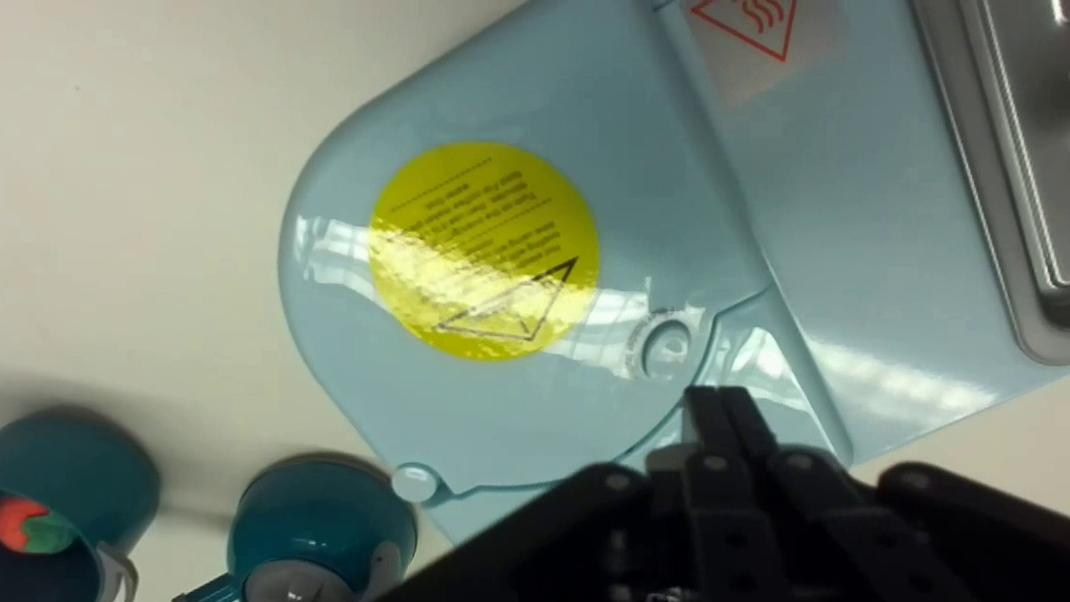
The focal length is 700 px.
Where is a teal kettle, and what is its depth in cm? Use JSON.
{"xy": [322, 518], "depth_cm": 44.2}
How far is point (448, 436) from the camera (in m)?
0.223
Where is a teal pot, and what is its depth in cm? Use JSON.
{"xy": [79, 467], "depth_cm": 42.0}
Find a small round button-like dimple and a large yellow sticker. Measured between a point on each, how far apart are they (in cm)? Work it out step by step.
Small round button-like dimple: at (667, 348), depth ≈ 20.9 cm
Large yellow sticker: at (483, 251), depth ≈ 19.5 cm
Gap in the image plane ≈ 6.0 cm
Depth gap = 20.9 − 19.5 = 1.4 cm
Straight-line distance = √(gap in the image plane² + depth gap²) = √(6.0² + 1.4²) = 6.2 cm
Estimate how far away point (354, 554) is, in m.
0.440
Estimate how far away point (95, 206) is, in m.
0.389
